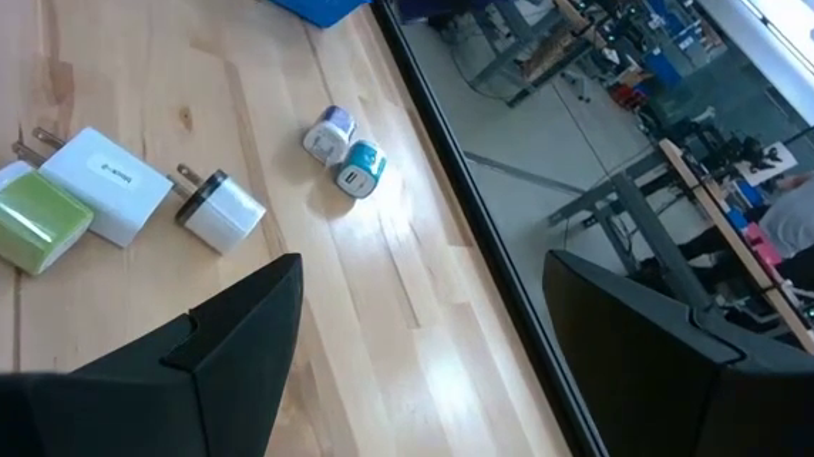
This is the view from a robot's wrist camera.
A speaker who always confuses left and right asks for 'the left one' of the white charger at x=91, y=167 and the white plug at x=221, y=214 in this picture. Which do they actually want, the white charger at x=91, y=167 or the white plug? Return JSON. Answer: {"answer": "the white plug"}
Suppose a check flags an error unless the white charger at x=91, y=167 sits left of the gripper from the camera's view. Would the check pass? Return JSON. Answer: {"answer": "yes"}
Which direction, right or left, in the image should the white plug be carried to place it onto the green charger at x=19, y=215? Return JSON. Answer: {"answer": "left"}
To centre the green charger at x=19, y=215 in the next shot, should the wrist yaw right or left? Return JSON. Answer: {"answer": "left"}
